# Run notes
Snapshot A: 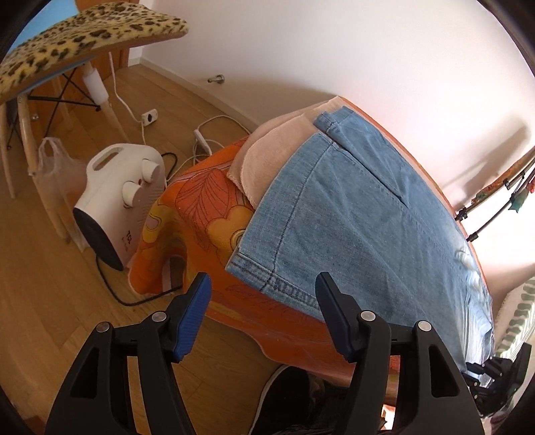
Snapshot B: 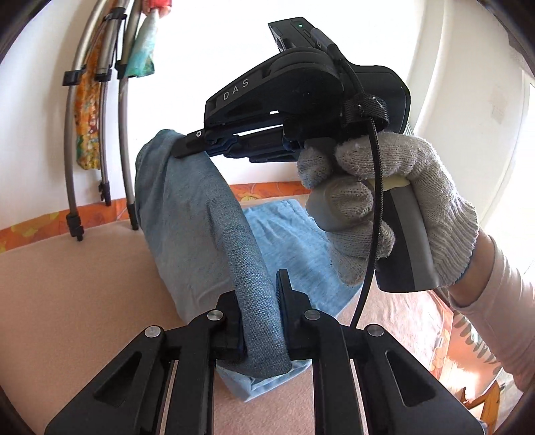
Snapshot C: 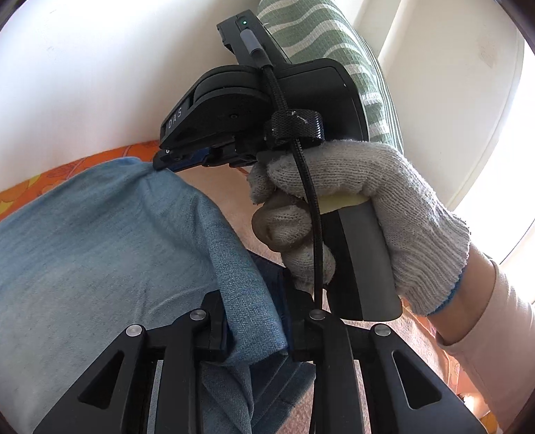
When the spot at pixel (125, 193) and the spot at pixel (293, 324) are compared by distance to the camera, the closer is the spot at pixel (293, 324).
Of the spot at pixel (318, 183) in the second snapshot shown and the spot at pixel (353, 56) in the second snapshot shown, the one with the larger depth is the spot at pixel (353, 56) in the second snapshot shown.
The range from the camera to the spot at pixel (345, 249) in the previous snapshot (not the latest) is ten centimetres.
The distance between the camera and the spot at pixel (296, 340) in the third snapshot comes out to seven centimetres.
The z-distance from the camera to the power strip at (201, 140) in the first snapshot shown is fifty-seven centimetres.
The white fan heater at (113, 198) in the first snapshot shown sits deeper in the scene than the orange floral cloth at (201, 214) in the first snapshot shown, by nine centimetres.
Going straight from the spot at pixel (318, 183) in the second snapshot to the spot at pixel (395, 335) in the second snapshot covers thirty centimetres.
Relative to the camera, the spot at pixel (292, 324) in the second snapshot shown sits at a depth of eight centimetres.
